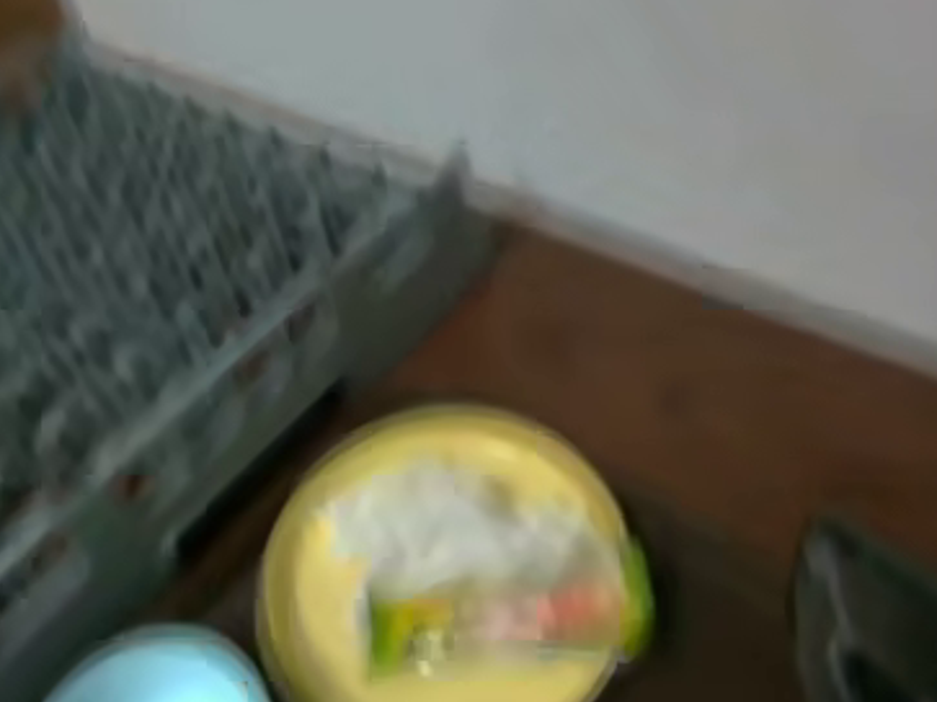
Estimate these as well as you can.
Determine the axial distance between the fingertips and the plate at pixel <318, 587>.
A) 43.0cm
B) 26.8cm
B)
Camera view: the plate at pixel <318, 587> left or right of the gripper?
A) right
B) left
B)
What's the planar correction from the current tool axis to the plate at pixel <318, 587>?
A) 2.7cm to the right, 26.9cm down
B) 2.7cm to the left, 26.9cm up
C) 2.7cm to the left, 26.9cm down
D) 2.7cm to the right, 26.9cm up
C)
